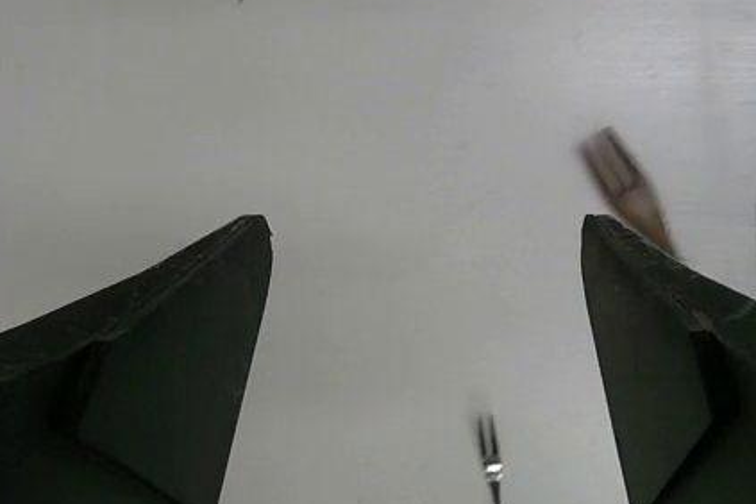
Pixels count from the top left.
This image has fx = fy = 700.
### If the small silvery fork near (485, 424) slides right in the image, does the sideways gap between it and the brown fork near (628, 188) get smaller?
Yes.

### Which side of the brown fork near (628, 188), left or right in the camera view, faces away from the small silvery fork near (485, 424)?
Right.

